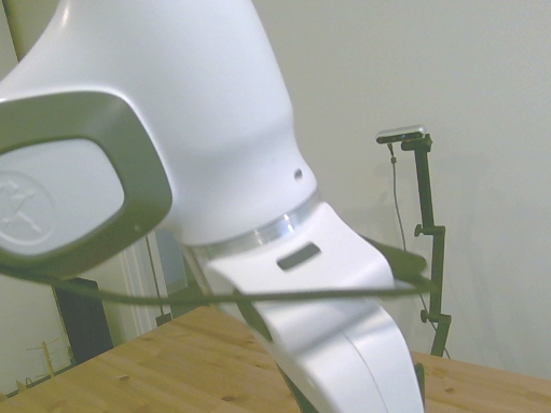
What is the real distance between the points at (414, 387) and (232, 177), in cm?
12.8
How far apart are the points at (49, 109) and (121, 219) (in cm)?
5.3
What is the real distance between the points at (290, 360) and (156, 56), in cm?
14.4
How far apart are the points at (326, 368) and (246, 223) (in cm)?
7.6
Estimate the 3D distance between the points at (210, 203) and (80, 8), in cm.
9.6
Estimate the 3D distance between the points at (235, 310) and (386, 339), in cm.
7.6
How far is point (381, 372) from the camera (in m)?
0.19
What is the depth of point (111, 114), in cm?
17.6
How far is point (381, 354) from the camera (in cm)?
18.7
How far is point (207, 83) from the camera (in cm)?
17.9
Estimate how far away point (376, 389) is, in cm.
18.6
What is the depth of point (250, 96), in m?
0.19
